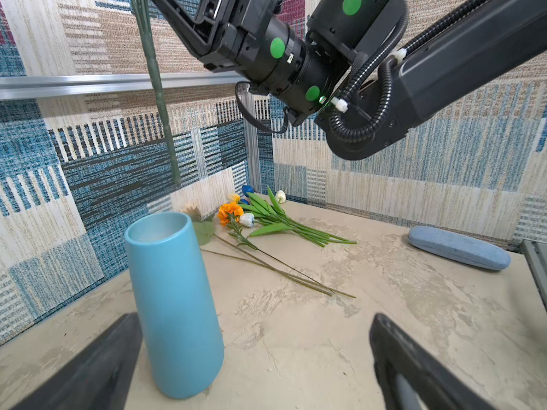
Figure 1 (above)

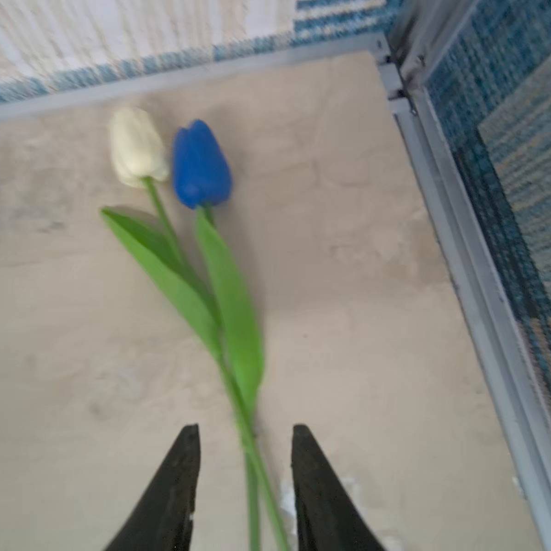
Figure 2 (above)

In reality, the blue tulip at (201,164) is 0.031 metres wide.
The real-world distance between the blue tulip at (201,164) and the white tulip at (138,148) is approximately 0.038 metres.
